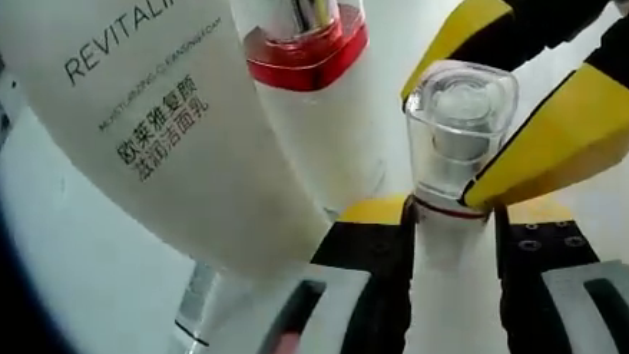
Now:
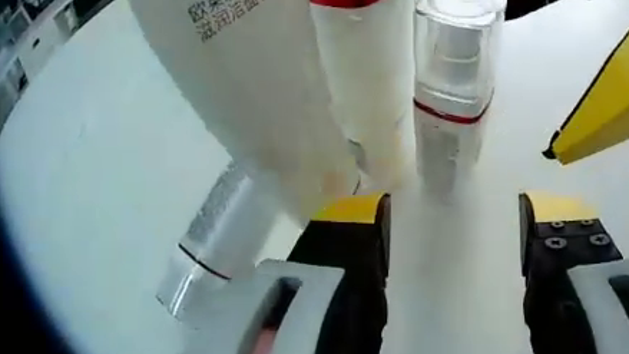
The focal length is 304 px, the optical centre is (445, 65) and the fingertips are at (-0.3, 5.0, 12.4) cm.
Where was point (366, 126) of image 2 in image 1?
[340, 198]
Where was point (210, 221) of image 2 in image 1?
[200, 298]
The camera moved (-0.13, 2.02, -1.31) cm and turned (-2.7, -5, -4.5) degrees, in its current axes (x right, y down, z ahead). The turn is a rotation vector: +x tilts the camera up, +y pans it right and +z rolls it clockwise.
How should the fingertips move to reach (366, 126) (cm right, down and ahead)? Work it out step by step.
Match in image 1: (340, 198)
Lens distortion: too large to triangulate
Depth by eye ≈ 13.5 cm
Right of the camera ≈ -3.7 cm
Down from the camera ≈ 2.8 cm
Offset = (right, down, depth) − fingertips = (-3.7, 2.8, 13.5) − (-0.3, 5.0, 12.4) = (-3.4, -2.2, 1.1) cm
Between the fingers? no
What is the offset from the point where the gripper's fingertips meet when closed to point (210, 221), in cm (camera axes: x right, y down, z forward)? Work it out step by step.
Match in image 1: (200, 298)
Lens distortion: too large to triangulate
Depth by eye ≈ 10.9 cm
Right of the camera ≈ -12.6 cm
Down from the camera ≈ 8.3 cm
Offset = (right, down, depth) − fingertips = (-12.6, 8.3, 10.9) − (-0.3, 5.0, 12.4) = (-12.3, 3.3, -1.5) cm
Between the fingers? no
